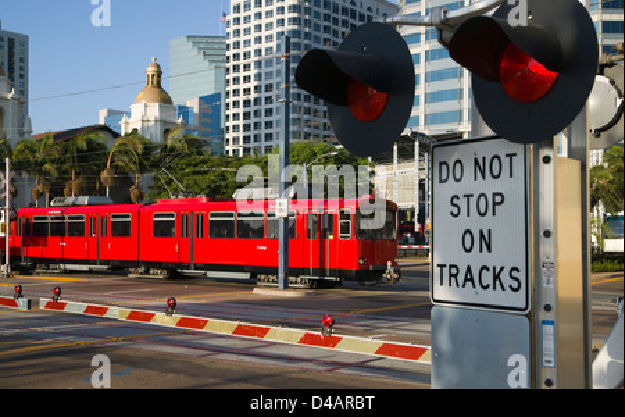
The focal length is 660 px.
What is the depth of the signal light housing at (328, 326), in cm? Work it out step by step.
Endpoints: (328, 314), (327, 336)
Real size ≈ 29.1 cm
Size in the image = √((328 - 327)² + (336 - 314)²) = 22 px
Distance = focal length · real size / size in the image = 660 · 29.1 / 22 = 873.0 cm
